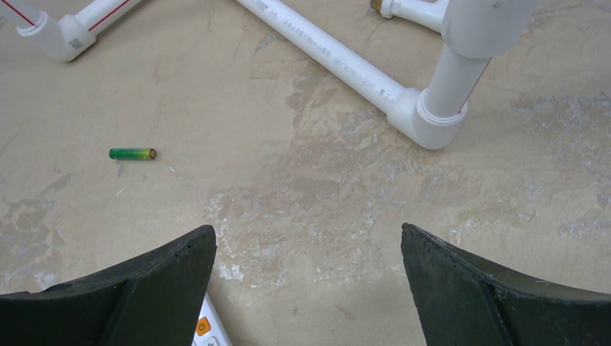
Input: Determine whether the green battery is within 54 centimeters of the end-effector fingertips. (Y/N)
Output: Y
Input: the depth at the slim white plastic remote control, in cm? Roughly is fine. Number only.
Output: 21
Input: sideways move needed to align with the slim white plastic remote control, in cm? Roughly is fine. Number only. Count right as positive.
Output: -7
